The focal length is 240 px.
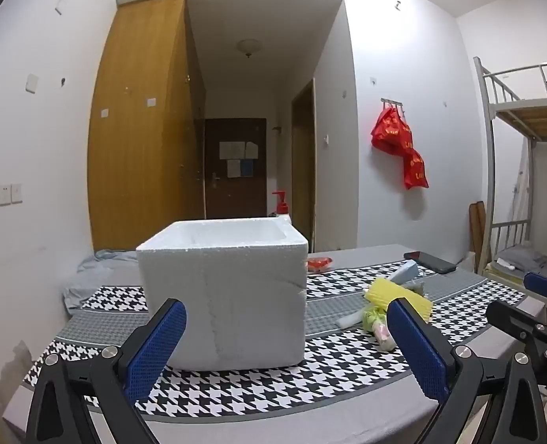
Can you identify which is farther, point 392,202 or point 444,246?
point 444,246

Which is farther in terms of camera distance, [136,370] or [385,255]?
[385,255]

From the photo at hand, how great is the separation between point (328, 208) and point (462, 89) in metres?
1.92

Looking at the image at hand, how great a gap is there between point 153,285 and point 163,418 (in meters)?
0.14

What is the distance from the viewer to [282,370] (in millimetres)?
259

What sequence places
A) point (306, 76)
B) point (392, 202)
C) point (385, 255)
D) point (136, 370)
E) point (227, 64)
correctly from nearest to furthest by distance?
point (136, 370) < point (385, 255) < point (392, 202) < point (306, 76) < point (227, 64)

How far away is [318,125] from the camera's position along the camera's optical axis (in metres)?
2.18

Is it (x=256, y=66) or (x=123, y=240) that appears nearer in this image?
(x=123, y=240)

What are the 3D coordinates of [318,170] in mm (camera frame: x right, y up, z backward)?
(423, 491, -2245)

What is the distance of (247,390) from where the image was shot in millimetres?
225

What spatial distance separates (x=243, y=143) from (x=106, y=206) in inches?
114.32

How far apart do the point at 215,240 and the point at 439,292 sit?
18.23 inches

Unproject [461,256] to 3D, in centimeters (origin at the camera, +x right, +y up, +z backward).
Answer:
(185.9, -32.9, -186.3)

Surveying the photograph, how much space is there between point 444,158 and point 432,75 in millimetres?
783

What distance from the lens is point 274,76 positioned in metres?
3.22

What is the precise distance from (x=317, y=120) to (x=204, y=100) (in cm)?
240.6

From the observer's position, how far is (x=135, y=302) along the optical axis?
0.43m

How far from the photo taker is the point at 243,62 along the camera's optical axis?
106.99 inches

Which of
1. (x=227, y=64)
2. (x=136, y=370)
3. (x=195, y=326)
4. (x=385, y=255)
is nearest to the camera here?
(x=136, y=370)

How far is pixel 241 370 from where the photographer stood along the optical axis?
0.26 meters

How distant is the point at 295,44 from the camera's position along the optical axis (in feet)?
7.31

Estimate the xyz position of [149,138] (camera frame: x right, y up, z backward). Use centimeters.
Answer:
(-79.8, 53.7, -135.5)

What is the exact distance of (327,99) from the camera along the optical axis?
75.31 inches
